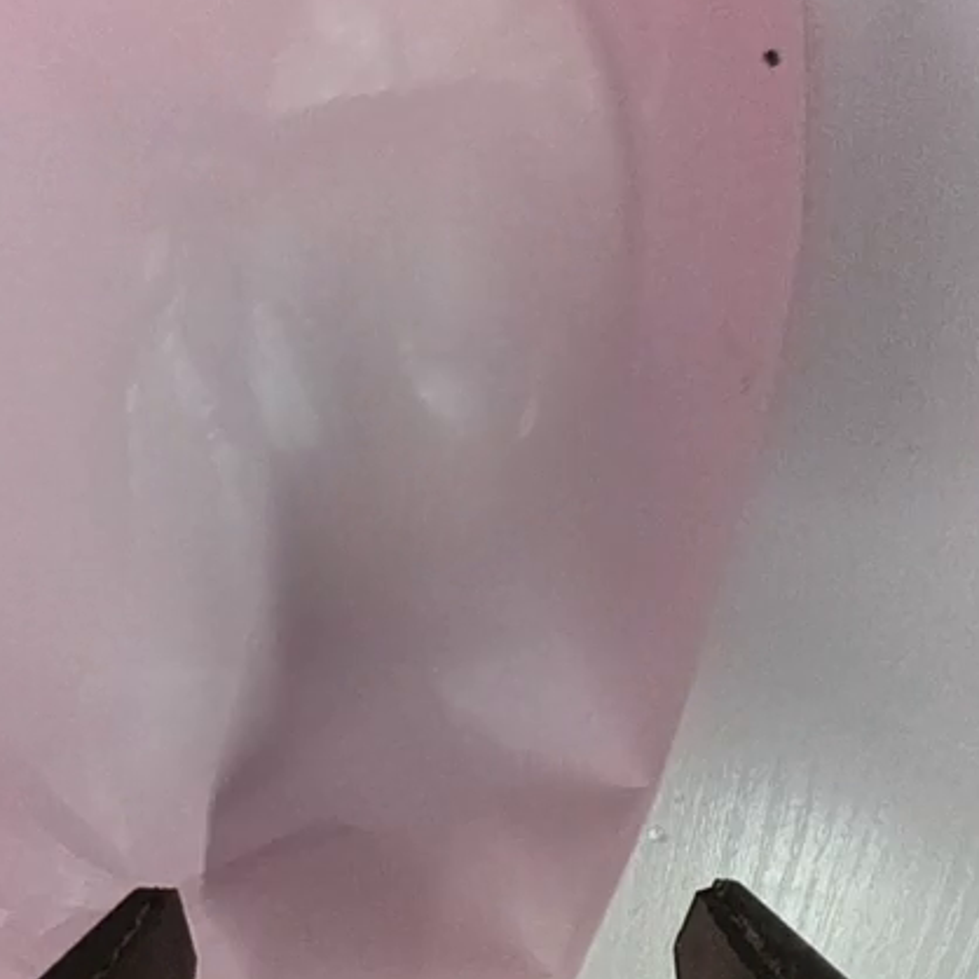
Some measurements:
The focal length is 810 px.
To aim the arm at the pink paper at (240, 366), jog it 0.037m to the left and 0.051m up.
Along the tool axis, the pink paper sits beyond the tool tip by 0.077m.
